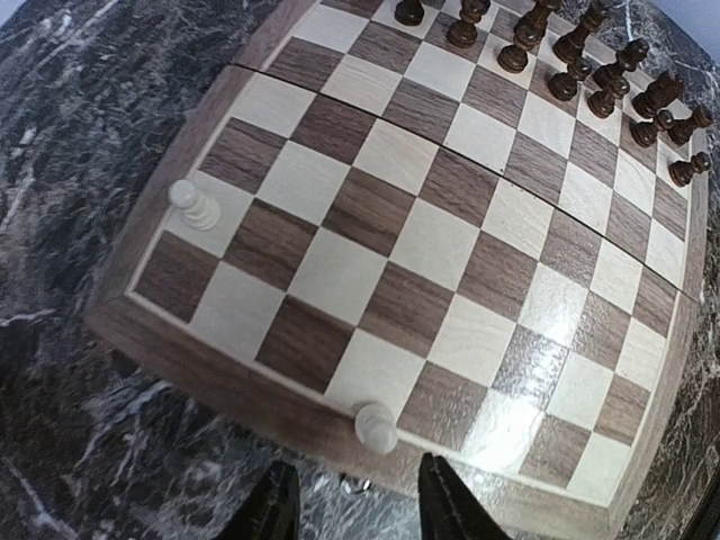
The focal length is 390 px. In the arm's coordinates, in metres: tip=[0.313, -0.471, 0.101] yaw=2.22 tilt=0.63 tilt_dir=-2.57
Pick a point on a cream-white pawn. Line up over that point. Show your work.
Cream-white pawn: pixel (198, 208)
Spot straight below the gripper: (352, 435)
Error right in the image ≈ -0.058 m
Error up in the image ≈ 0.086 m
Image right, in the arm's axes = (cos(yaw), sin(yaw)) = (cos(2.22), sin(2.22)) = (-0.605, 0.797)
Image up, in the arm's axes = (-sin(yaw), cos(yaw)) = (-0.797, -0.605)
Move = error right * image right + error up * image up = -0.058 * (-0.605, 0.797) + 0.086 * (-0.797, -0.605) = (-0.033, -0.098) m
Goal = tip + move = (0.313, -0.471) + (-0.033, -0.098) = (0.280, -0.569) m
Distance to move = sqrt((-0.033)^2 + (-0.098)^2) = 0.103 m
Already lined up (within 0.02 m)? 0.103 >= 0.02, so no
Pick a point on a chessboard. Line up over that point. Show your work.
Chessboard: pixel (441, 244)
Spot straight below the gripper: (352, 435)
Error right in the image ≈ 0.038 m
Error up in the image ≈ 0.075 m
Image right, in the arm's axes = (cos(yaw), sin(yaw)) = (cos(2.22), sin(2.22)) = (-0.605, 0.797)
Image up, in the arm's axes = (-sin(yaw), cos(yaw)) = (-0.797, -0.605)
Move = error right * image right + error up * image up = 0.038 * (-0.605, 0.797) + 0.075 * (-0.797, -0.605) = (-0.083, -0.015) m
Goal = tip + move = (0.313, -0.471) + (-0.083, -0.015) = (0.230, -0.486) m
Distance to move = sqrt((-0.083)^2 + (-0.015)^2) = 0.084 m
Already lined up (within 0.02 m)? 0.084 >= 0.02, so no
